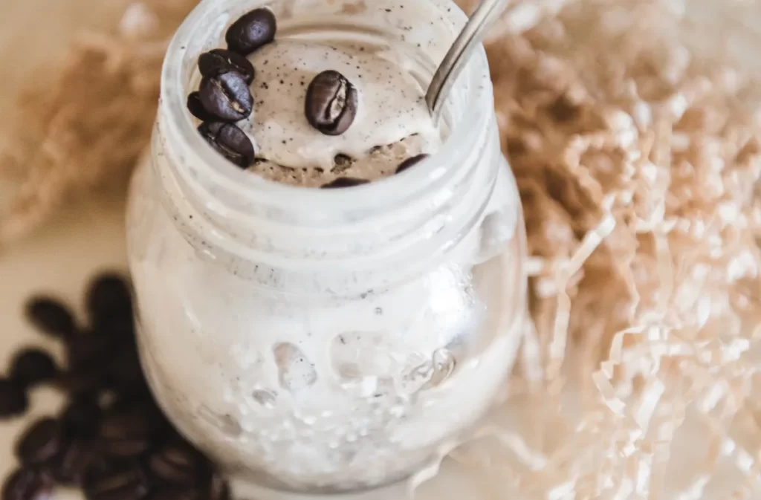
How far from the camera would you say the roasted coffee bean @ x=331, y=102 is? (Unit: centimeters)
In camera coordinates, the roasted coffee bean @ x=331, y=102 has a depth of 22 cm.
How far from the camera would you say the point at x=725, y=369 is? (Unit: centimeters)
In camera coordinates, the point at x=725, y=369 has a depth of 27 cm.
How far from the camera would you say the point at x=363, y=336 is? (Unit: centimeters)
In camera coordinates, the point at x=363, y=336 has a depth of 22 cm.
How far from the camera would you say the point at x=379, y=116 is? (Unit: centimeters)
In camera coordinates, the point at x=379, y=116 has a depth of 22 cm.
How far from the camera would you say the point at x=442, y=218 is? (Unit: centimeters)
In camera coordinates, the point at x=442, y=218 has a depth of 21 cm.
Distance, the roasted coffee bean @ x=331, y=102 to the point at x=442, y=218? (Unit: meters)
The point at x=442, y=218 lies at a distance from the roasted coffee bean @ x=331, y=102 of about 0.03 m.
